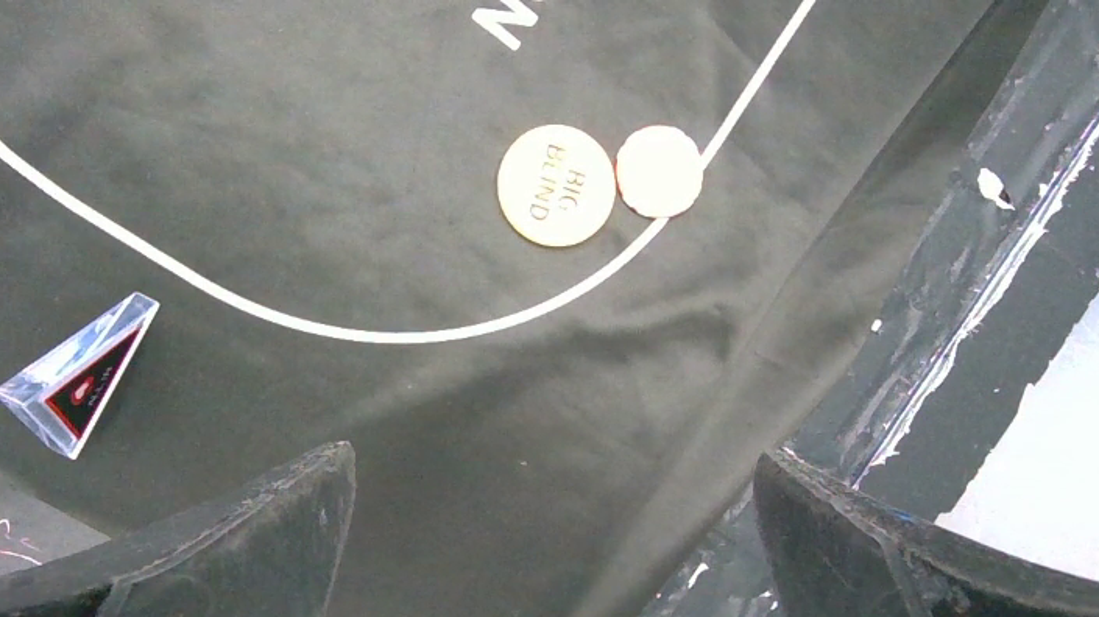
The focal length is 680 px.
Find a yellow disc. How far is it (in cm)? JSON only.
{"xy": [557, 172], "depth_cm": 28.8}
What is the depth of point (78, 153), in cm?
25.6
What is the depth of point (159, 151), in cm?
26.2
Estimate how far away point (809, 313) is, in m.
0.320
